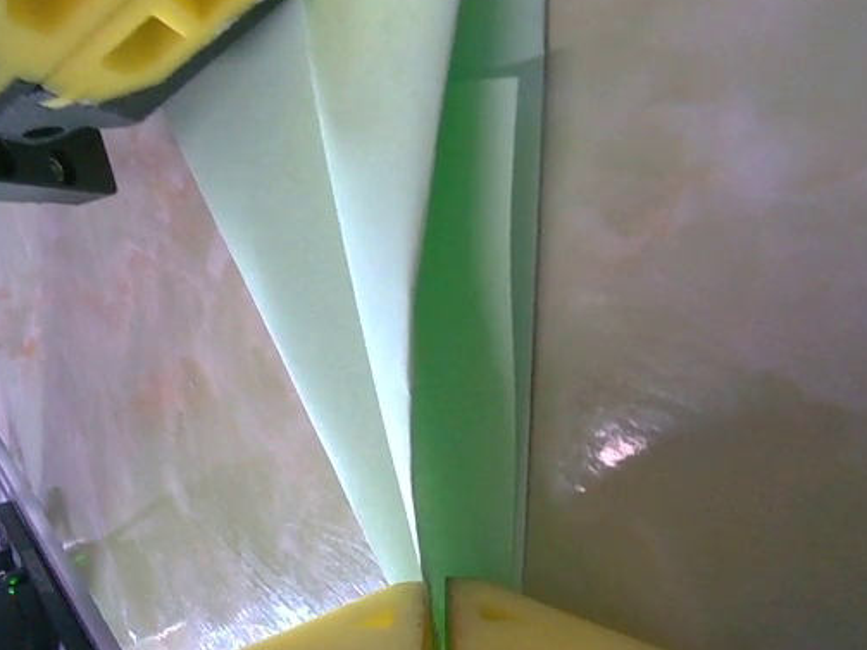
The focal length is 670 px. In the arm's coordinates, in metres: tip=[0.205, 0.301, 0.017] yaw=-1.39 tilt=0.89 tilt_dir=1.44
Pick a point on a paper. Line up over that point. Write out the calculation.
Paper: at (371, 243)
Going straight down, the gripper lands at: (472, 593)
Gap right in the picture ≈ -0.014 m
Gap up in the picture ≈ 0.050 m
Picture right, in the arm's axes = (cos(yaw), sin(yaw)) = (cos(-1.39), sin(-1.39)) = (0.180, -0.984)
Picture up, in the arm's axes = (-sin(yaw), cos(yaw)) = (0.984, 0.180)
Move = gap right × picture right + gap up × picture up = -0.014 × (0.180, -0.984) + 0.050 × (0.984, 0.180) = (0.047, 0.023) m
New position = tip + move = (0.205, 0.301) + (0.047, 0.023) = (0.252, 0.324) m
Length of the move = √(0.047² + 0.023²) = 0.052 m
Lined up to begin with (within 0.02 m)? 0.052 ≥ 0.02, so no
